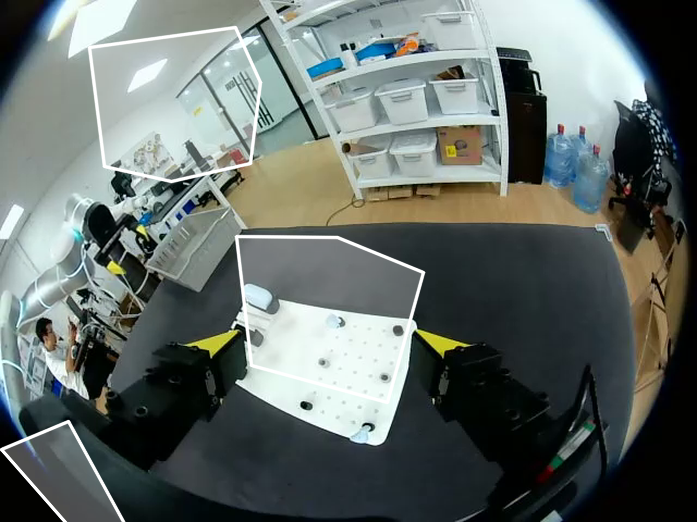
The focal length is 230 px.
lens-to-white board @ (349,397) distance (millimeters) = 228
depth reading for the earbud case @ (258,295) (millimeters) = 324
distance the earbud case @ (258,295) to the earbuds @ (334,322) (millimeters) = 118
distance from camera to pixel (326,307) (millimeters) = 339
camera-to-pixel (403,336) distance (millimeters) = 256
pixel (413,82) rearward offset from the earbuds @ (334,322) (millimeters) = 759
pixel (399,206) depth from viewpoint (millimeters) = 1613
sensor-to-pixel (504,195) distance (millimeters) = 1260
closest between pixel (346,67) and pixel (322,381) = pixel (322,381)
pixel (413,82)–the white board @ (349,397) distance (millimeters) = 1557
